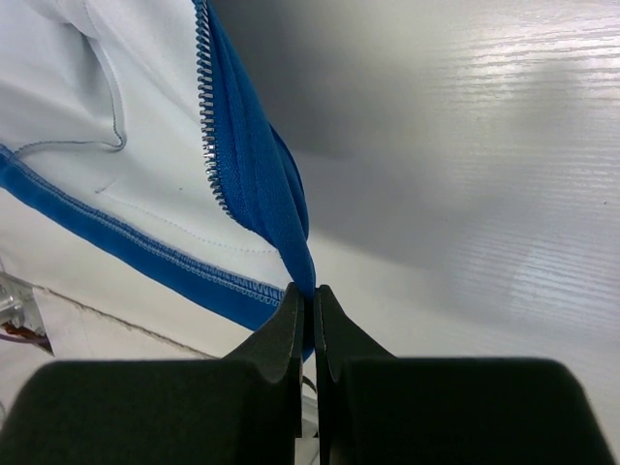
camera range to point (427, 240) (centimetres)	25
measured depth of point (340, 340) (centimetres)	9
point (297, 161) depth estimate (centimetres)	28
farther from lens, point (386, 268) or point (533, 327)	point (386, 268)
